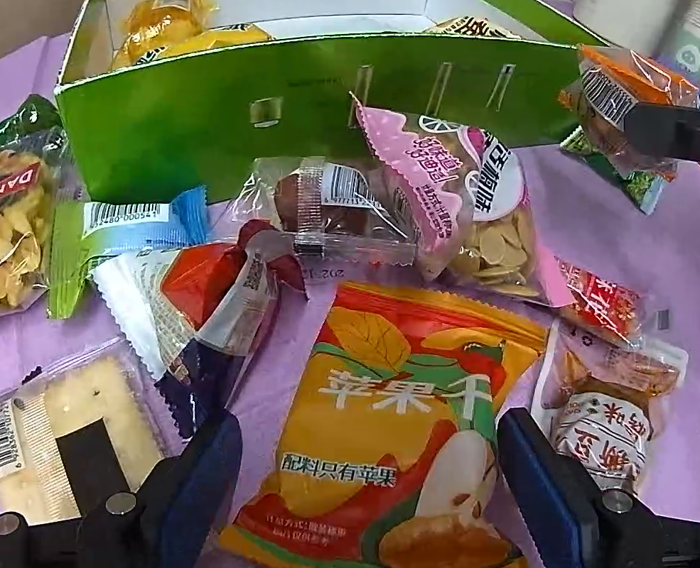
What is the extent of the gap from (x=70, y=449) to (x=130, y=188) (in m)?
0.096

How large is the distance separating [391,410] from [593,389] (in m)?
0.068

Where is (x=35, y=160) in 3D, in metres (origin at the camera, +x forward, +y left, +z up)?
(0.147, 0.135, 0.054)

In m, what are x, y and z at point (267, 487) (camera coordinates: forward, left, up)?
(0.098, 0.021, -0.050)

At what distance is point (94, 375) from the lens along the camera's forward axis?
11.5cm

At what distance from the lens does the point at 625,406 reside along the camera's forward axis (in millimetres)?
109

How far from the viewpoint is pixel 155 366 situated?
0.119 meters

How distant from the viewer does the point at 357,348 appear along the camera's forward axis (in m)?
0.126

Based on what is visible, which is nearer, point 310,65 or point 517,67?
point 310,65

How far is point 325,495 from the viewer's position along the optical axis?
9.4 centimetres

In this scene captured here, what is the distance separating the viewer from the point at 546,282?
0.480 ft

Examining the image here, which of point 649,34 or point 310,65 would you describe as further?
point 649,34

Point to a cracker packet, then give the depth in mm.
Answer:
(70, 440), 99 mm

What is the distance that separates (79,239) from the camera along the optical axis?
131 mm

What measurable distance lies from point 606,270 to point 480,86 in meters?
0.103

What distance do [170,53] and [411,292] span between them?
13.4cm

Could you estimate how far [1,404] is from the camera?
3.99 inches

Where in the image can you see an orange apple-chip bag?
[397, 440]
